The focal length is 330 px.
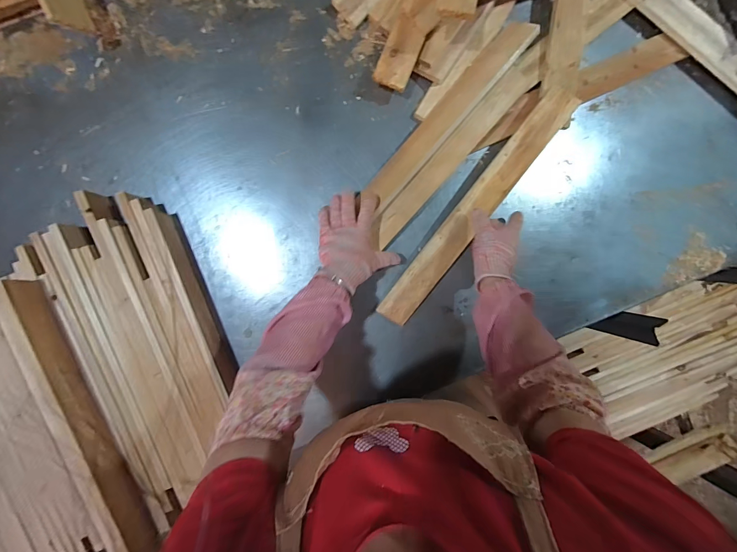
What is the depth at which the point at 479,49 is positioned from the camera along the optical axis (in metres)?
0.606

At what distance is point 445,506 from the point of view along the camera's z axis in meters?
0.231

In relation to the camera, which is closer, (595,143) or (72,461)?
(72,461)

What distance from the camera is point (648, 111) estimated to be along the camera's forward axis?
63.1cm

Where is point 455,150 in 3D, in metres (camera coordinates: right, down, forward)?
(0.154, -0.221, 0.578)

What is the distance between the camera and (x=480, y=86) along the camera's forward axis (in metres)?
0.574

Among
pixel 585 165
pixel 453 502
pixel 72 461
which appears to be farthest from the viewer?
pixel 585 165

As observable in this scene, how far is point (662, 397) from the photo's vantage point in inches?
33.05

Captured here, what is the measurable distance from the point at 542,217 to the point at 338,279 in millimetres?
427

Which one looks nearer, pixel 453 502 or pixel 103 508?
pixel 453 502

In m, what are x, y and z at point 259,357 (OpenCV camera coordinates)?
(-0.137, 0.103, 0.412)

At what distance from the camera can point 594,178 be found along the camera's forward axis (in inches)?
25.32

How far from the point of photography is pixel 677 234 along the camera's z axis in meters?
0.645

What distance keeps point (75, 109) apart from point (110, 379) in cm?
46.3

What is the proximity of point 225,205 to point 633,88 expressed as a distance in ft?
2.635

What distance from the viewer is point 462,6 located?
1.643 ft

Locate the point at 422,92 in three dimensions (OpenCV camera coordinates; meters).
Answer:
(0.101, -0.344, 0.613)

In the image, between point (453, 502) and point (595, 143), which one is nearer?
point (453, 502)

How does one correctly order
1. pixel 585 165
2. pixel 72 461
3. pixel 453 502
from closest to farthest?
pixel 453 502 < pixel 72 461 < pixel 585 165

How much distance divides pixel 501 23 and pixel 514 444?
701 mm

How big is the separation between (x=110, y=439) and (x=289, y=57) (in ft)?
2.393

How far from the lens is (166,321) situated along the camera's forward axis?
1.794 feet

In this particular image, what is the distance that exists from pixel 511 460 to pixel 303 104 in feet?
2.044
